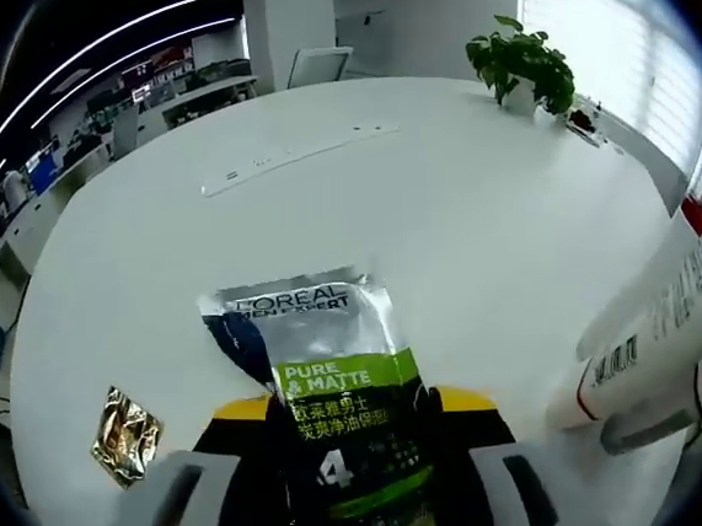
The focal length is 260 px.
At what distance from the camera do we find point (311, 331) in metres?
0.124

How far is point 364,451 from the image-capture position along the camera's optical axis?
85 mm

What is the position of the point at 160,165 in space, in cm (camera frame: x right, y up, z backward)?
(-36.2, 19.0, -37.1)

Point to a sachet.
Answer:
(330, 391)

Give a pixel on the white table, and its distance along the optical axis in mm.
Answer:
(443,213), 219 mm

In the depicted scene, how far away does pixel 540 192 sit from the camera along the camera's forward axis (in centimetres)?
25.3

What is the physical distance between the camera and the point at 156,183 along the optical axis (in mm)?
314

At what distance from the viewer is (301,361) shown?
0.113 meters

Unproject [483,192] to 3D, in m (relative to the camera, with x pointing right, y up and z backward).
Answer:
(0.141, 0.076, -0.245)

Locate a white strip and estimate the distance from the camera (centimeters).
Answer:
[295,159], 30.2 centimeters

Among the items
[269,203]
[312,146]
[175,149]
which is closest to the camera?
[269,203]

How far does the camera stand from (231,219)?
0.226 meters

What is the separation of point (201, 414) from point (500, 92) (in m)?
0.920

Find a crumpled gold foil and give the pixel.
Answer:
[126, 419]

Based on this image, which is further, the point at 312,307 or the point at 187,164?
the point at 187,164

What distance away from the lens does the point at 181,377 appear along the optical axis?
4.90 inches

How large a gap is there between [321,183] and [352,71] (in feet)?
11.408

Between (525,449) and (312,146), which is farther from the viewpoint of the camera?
(312,146)

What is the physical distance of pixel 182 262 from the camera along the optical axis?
191 mm

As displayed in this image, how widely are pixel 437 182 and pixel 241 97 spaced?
3.082 metres

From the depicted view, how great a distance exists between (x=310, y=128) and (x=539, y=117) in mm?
811

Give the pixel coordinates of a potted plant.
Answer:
(520,60)
